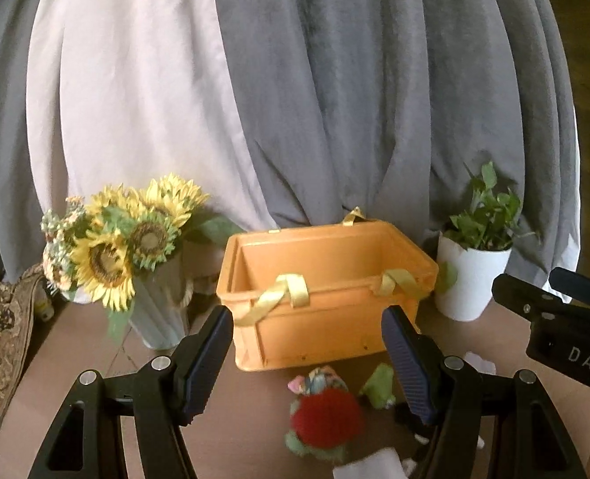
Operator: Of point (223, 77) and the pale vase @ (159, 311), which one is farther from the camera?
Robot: Point (223, 77)
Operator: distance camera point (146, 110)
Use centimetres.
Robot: 38.5 cm
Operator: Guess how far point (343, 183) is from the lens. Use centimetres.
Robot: 47.1 cm
